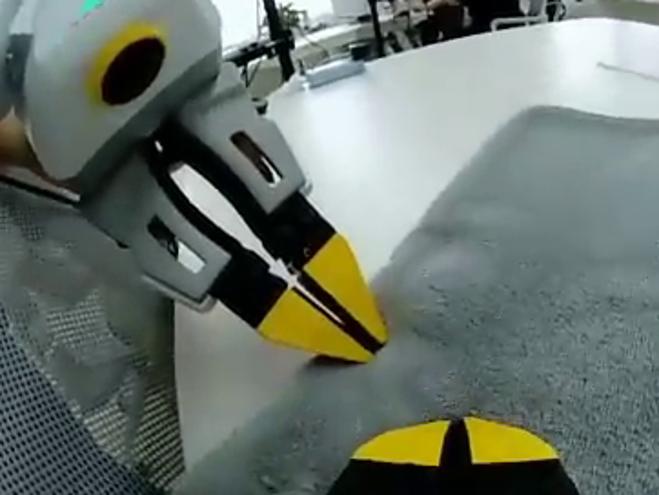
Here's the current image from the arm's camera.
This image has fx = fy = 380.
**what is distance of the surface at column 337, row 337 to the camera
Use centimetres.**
14.5 cm

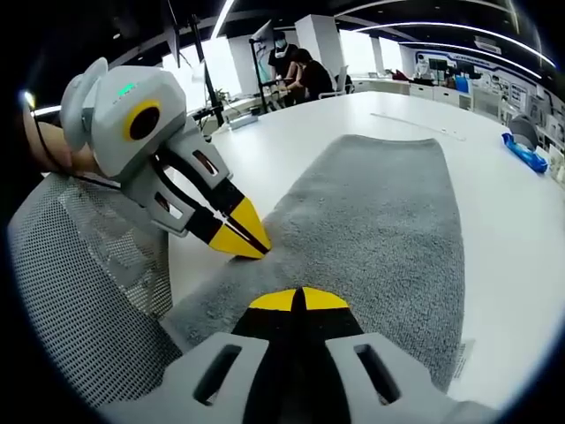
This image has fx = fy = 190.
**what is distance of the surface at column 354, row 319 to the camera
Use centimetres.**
6.8 cm

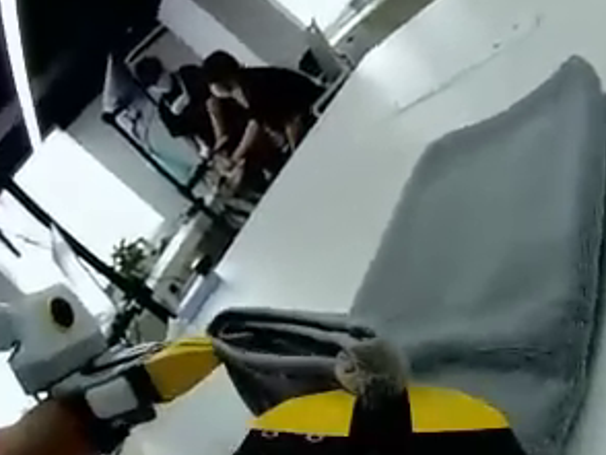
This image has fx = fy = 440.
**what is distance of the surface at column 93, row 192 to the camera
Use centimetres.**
451.5 cm

